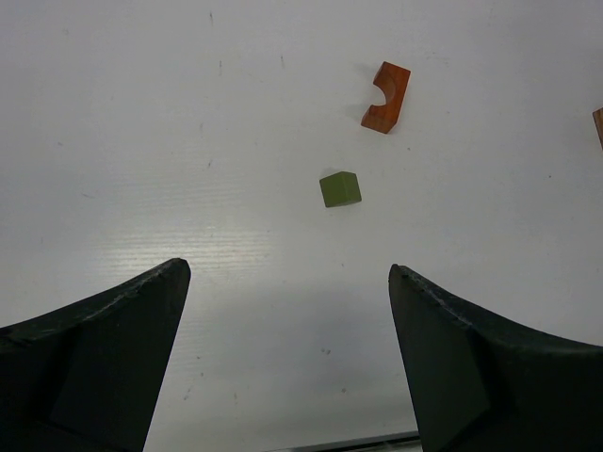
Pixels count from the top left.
In the actual world, the orange arch block at [389, 95] is how far from the point at [173, 17]? Roughly 23.6 centimeters
Which one is closer to the lens, the small olive green block at [339, 188] or the point at [417, 20], in this image? The small olive green block at [339, 188]
How far is the orange arch block at [389, 95] from where the picture was taken? Roughly 38.0 centimeters
What is the distance between the camera and the point at [173, 17]? Roughly 37.6 centimeters
Report the depth value at the point at [591, 328]. Roughly 38.8 centimeters
From the point at [417, 20], how far is the small olive green block at [339, 188]? Roughly 22.4 centimeters
What is the Euclidean distance between the point at [591, 328] and the point at [285, 118]? Roughly 39.1 centimeters
